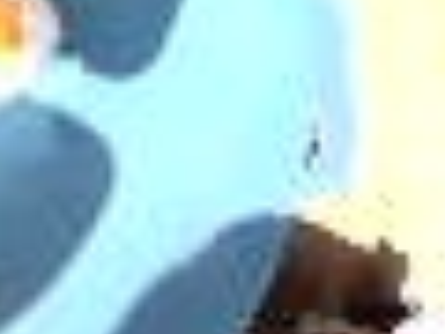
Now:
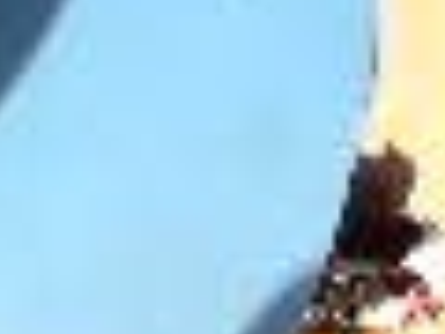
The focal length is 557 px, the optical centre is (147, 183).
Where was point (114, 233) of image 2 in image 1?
[178, 201]
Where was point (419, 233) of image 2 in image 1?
[410, 314]
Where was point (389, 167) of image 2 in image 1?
[382, 258]
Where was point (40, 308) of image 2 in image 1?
[145, 228]
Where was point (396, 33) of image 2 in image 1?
[391, 142]
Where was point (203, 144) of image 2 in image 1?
[220, 167]
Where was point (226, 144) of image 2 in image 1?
[230, 169]
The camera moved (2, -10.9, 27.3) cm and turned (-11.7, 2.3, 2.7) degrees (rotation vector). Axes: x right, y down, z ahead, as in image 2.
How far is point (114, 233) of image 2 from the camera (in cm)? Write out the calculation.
Match in image 1: (178, 201)
Lens distortion: small
With the camera's turn undone = (178, 201) rotated by (11.7, -2.3, -2.7) degrees = (154, 85)
Shift in y = 85 - 233 = -148 px
Pixels from centre = 85 - 183 = -98 px
Depth = (focal length * move down - pixels from centre * move ahead) / shift = (557 * (-10.9) - (-98) * 27.3) / (-148) = (-6071.3 - (-2675.4)) / (-148) = -3395.9 / (-148) = 22.9 cm
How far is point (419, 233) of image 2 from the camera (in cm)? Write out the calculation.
Match in image 1: (410, 314)
Lens distortion: too large to triangulate
Estimated depth ≈ 141.8 cm
